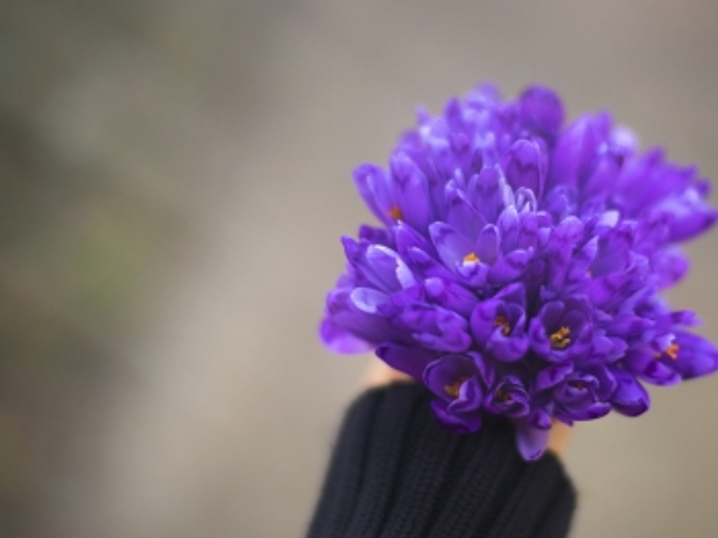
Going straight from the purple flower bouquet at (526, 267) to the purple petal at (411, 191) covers 5.2 cm.
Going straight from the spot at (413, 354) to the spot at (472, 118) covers 10.0 cm.
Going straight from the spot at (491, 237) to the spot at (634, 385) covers 7.4 cm.
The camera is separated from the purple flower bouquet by 37.4 cm.
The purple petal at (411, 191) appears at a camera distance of 38.7 cm.
